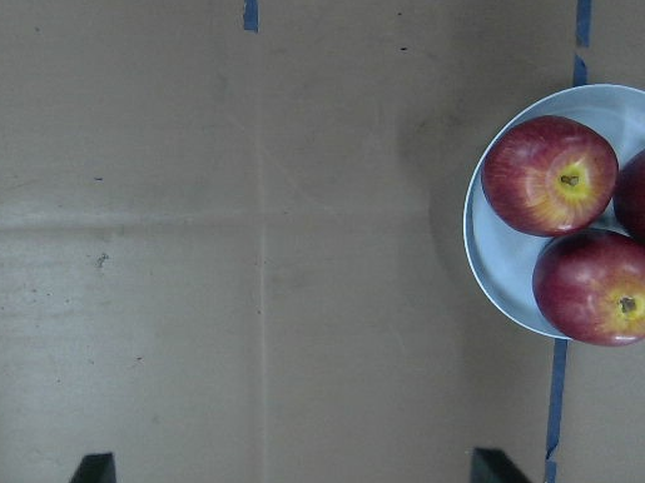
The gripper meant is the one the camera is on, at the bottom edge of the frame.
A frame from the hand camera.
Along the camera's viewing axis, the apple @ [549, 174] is 14.2 inches out.
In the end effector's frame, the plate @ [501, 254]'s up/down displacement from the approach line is 1.2 inches up.
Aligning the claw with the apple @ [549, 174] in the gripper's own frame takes 6.8 inches to the right and 3.5 inches up.
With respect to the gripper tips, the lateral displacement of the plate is 6.9 inches to the right.
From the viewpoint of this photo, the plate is 17.1 inches away.
